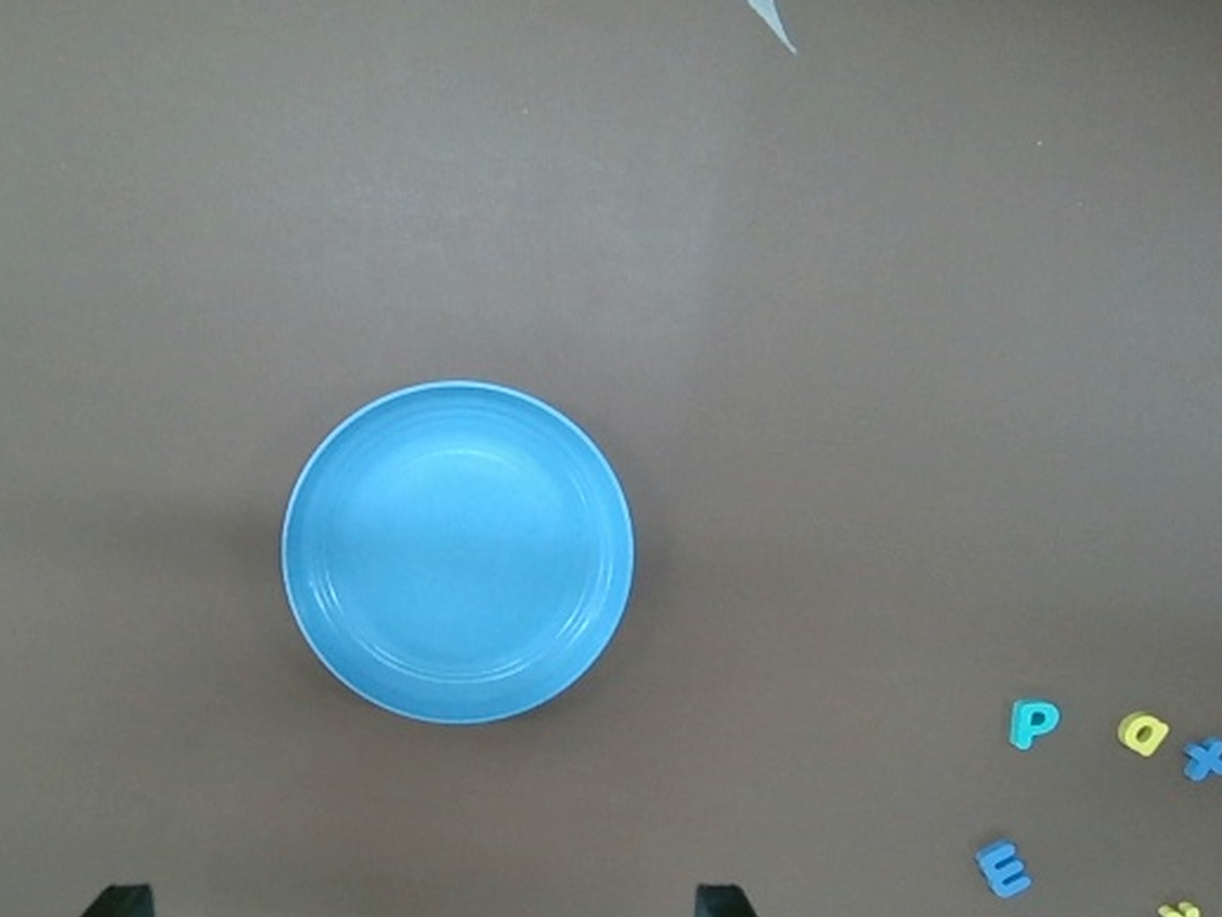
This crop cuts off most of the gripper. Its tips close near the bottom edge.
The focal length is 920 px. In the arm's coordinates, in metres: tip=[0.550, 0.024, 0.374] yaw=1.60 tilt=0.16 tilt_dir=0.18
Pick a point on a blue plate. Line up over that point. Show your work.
Blue plate: at (459, 542)
Where the gripper would land: (450, 506)
Offset right in the image: about 0.004 m
Offset up in the image: about -0.021 m
Image right, in the arm's axes = (cos(yaw), sin(yaw)) = (cos(1.60), sin(1.60)) = (-0.029, 1.000)
Image up, in the arm's axes = (-sin(yaw), cos(yaw)) = (-1.000, -0.029)
Move = offset right * image right + offset up * image up = 0.004 * (-0.029, 1.000) + (-0.021) * (-1.000, -0.029) = (0.021, 0.005) m
Target = tip + move = (0.550, 0.024) + (0.021, 0.005) = (0.571, 0.029) m
Distance to move = sqrt(0.021^2 + 0.005^2) = 0.022 m
Lined up before the move (within 0.02 m)? 0.022 >= 0.02, so no
